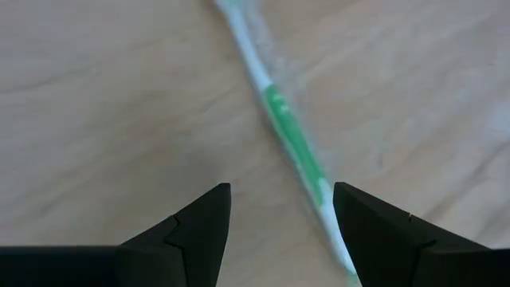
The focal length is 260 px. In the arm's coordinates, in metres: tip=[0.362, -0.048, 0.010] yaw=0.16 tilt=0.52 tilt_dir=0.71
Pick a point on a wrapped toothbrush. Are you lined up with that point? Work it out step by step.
Wrapped toothbrush: pixel (284, 127)
Going straight down, the gripper lands at: (263, 183)
Error right in the image ≈ 0.010 m
Error up in the image ≈ 0.027 m
Image right, in the arm's axes = (cos(yaw), sin(yaw)) = (cos(0.16), sin(0.16)) = (0.987, 0.159)
Image up, in the arm's axes = (-sin(yaw), cos(yaw)) = (-0.159, 0.987)
Move = error right × image right + error up × image up = 0.010 × (0.987, 0.159) + 0.027 × (-0.159, 0.987) = (0.006, 0.028) m
Goal = tip + move = (0.362, -0.048) + (0.006, 0.028) = (0.368, -0.020) m
Distance to move = √(0.006² + 0.028²) = 0.029 m
Lined up (within 0.02 m)? 0.029 ≥ 0.02, so no
